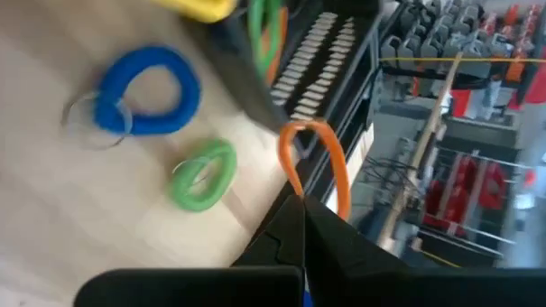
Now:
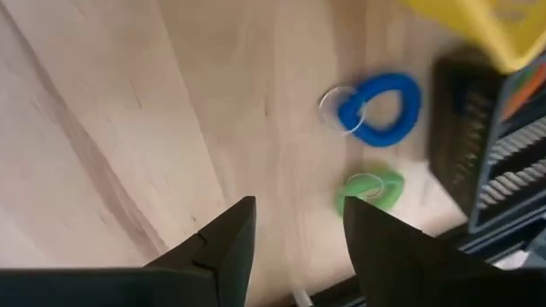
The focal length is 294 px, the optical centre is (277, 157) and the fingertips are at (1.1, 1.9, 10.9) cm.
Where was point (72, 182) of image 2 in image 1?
out of view
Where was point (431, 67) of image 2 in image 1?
[178, 22]
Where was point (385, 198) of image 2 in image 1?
[225, 167]
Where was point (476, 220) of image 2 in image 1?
[300, 145]
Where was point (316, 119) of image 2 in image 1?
[78, 144]
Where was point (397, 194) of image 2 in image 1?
[233, 158]
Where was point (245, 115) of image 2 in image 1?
out of view
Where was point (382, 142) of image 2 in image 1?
[177, 123]
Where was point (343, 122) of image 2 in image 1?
[114, 130]
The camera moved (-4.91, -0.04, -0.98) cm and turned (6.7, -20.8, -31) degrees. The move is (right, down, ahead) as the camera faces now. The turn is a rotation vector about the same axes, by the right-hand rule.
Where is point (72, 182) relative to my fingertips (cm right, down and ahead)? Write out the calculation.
Same point in image 1: out of view, so can't triangulate
Depth by eye: about 13.2 cm
Right of the camera = (x - centre x) * depth / focal length = (72 - 277) * 13.2 / 294 = -9.2 cm
Down from the camera = (y - centre y) * depth / focal length = (182 - 157) * 13.2 / 294 = 1.1 cm
Offset = (right, down, depth) - fingertips = (-9.2, 1.1, 13.2) - (1.1, 1.9, 10.9) = (-10.3, -0.8, 2.3) cm
Is that point where the fingertips would close? no
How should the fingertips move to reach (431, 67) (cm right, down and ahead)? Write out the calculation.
Same point in image 1: (178, 22)
Lens distortion: small
Without the rotation = (178, 22) rotated by (-6.7, 20.8, 31) degrees = (354, 60)
Parallax in x = 354 - 431 = -77 px
Pixels from centre = 354 - 277 = 77 px
Depth = (focal length * move right - pixels from centre * move ahead) / parallax = (294 * (-4.91) - 77 * (-0.98)) / (-77) = (-1443.54 - (-75.46)) / (-77) = -1368.08 / (-77) = 17.8 cm
Right of the camera: about 9.5 cm
Down from the camera: about -5.5 cm
Offset = (right, down, depth) - fingertips = (9.5, -5.5, 17.8) - (1.1, 1.9, 10.9) = (8.4, -7.4, 6.9) cm
Is that point where the fingertips would close? no
